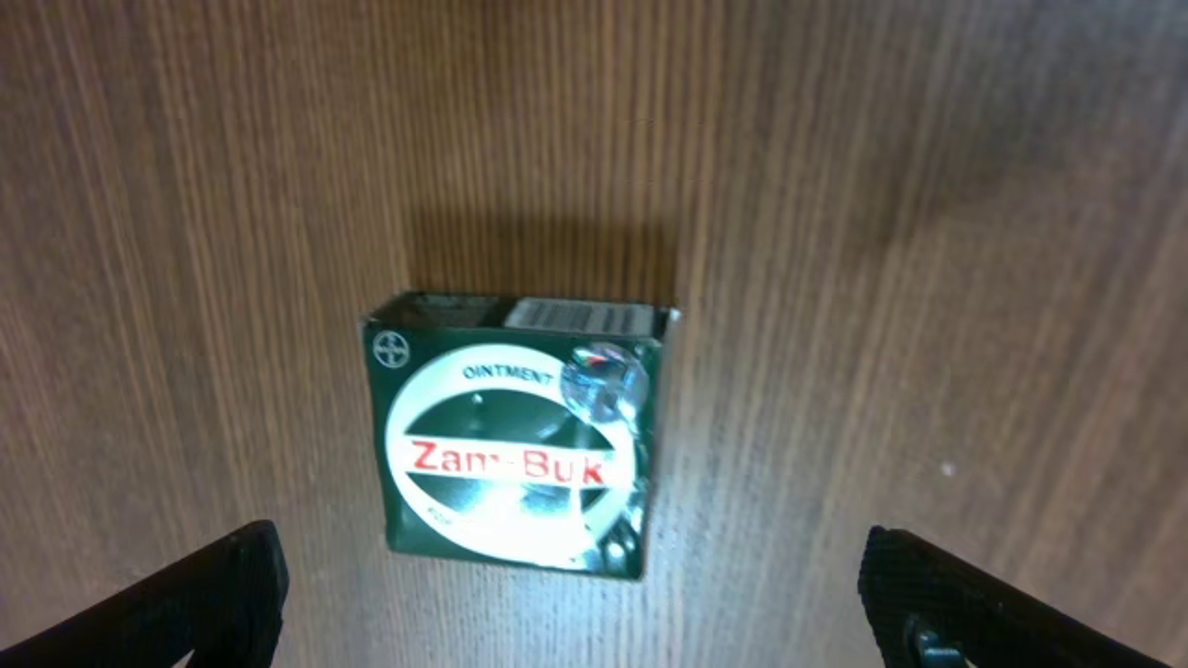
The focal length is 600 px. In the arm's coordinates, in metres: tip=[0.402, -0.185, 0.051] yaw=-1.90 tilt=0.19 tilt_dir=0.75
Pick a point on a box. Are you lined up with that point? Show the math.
Box: at (516, 379)
Spot straight below the gripper: (617, 440)
Offset right in the picture ≈ -0.022 m
Offset up in the picture ≈ 0.012 m
Picture right, in the arm's axes = (cos(yaw), sin(yaw)) = (cos(-1.90), sin(-1.90)) = (-0.323, -0.946)
Picture up, in the arm's axes = (-sin(yaw), cos(yaw)) = (0.946, -0.323)
Move = offset right × picture right + offset up × picture up = -0.022 × (-0.323, -0.946) + 0.012 × (0.946, -0.323) = (0.018, 0.017) m
New position = tip + move = (0.402, -0.185) + (0.018, 0.017) = (0.420, -0.168) m
Distance to move = √(0.018² + 0.017²) = 0.025 m
Lined up (within 0.02 m)? 0.025 ≥ 0.02, so no
